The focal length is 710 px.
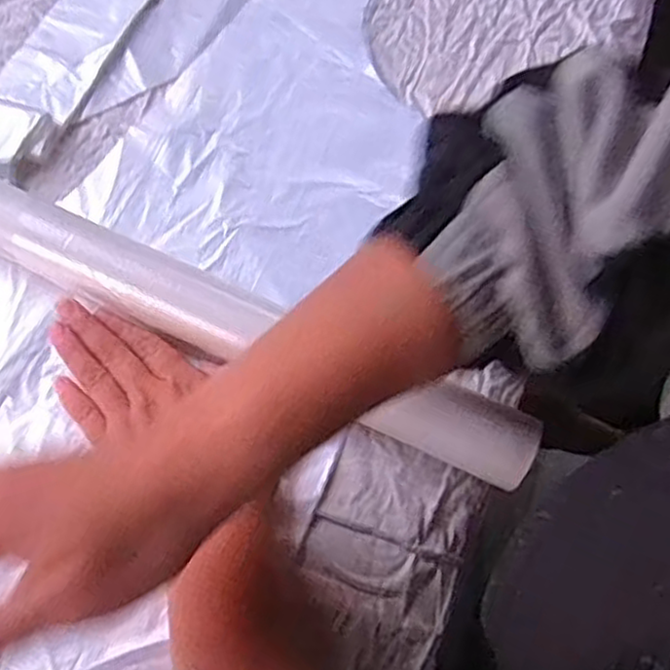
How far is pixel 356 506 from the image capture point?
0.38 m

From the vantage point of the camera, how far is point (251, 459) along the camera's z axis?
0.817 ft

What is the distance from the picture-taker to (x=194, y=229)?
428mm

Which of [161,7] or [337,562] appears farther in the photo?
[161,7]

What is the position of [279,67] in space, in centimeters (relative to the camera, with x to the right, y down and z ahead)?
(-4.1, -18.1, 48.1)

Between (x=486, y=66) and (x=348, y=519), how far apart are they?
1.054 ft

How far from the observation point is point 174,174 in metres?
0.44

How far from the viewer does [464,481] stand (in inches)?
15.28

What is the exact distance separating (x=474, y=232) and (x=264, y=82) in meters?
0.26

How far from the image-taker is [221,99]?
46.9cm

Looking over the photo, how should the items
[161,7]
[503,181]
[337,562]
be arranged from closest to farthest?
1. [503,181]
2. [337,562]
3. [161,7]

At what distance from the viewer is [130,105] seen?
1.521 feet

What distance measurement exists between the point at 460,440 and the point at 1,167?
1.031 ft

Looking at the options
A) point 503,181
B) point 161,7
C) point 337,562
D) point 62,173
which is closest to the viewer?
point 503,181

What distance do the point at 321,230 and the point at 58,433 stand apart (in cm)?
19.5

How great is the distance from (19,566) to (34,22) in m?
0.41

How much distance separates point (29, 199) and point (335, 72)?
0.22 meters

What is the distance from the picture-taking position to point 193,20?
49.5cm

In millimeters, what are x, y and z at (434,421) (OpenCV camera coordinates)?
(47, 44, 370)

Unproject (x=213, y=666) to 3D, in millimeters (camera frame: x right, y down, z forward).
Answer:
(-49, 130, 277)

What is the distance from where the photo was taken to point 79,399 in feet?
1.22

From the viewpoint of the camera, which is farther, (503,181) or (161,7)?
(161,7)

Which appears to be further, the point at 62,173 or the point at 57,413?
the point at 62,173
